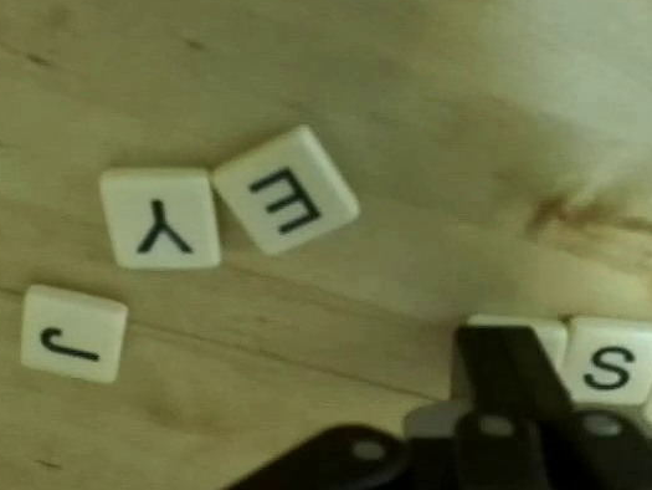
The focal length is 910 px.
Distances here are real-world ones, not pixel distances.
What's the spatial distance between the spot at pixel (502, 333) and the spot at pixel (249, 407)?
~5.8 cm

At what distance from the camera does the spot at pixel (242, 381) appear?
~18.4 cm

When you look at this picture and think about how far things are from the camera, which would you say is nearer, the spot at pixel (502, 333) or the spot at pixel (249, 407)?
The spot at pixel (502, 333)

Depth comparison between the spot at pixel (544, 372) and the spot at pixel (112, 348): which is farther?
The spot at pixel (112, 348)

